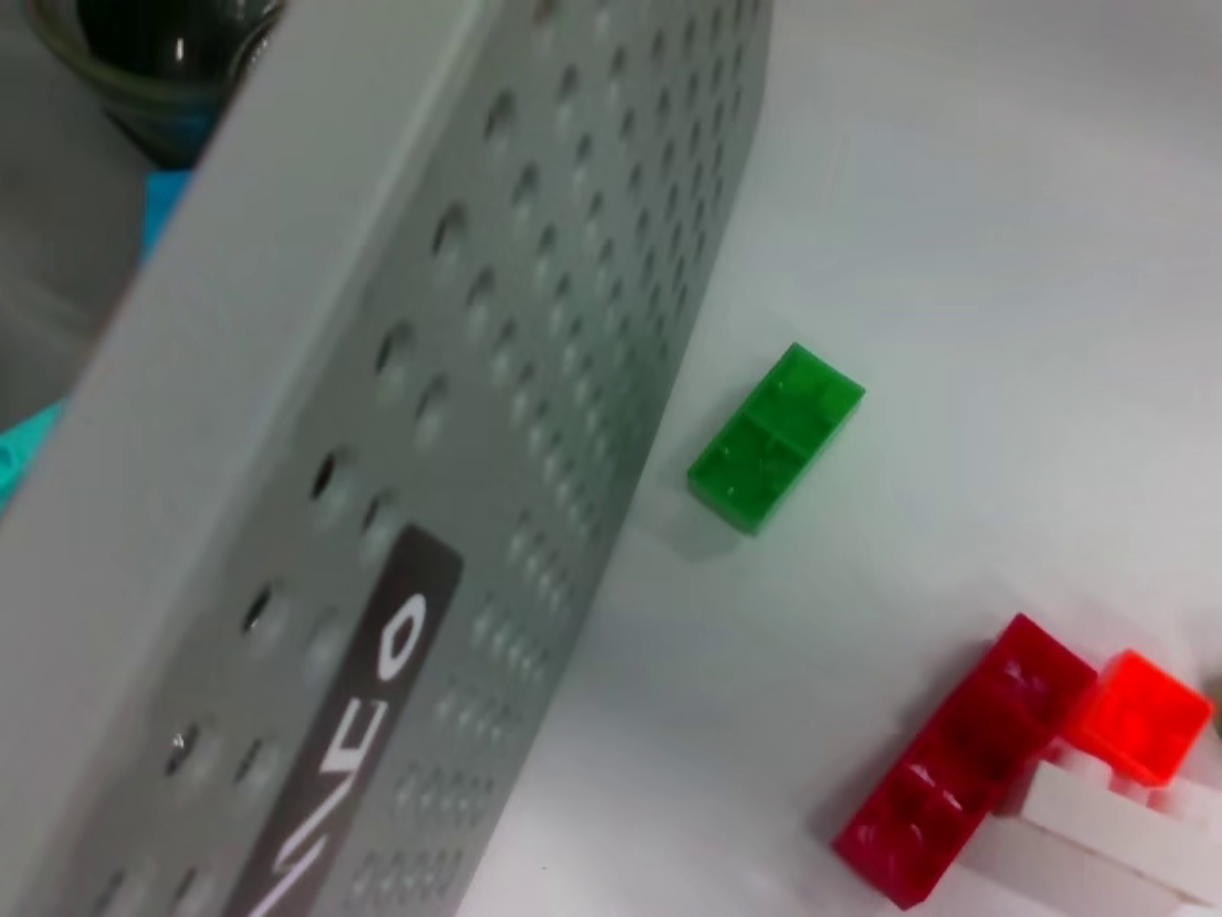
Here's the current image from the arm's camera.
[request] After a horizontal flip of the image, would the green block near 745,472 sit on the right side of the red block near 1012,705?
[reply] Yes.
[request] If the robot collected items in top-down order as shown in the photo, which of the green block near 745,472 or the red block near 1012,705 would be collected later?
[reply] The red block.
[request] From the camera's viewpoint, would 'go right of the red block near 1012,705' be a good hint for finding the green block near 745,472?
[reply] No.
